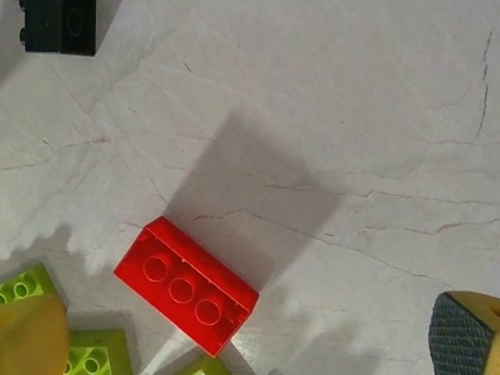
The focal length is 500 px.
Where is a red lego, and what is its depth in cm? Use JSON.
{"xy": [167, 268], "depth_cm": 23.7}
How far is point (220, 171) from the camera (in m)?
0.248
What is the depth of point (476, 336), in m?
0.077
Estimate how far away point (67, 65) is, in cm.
26.2
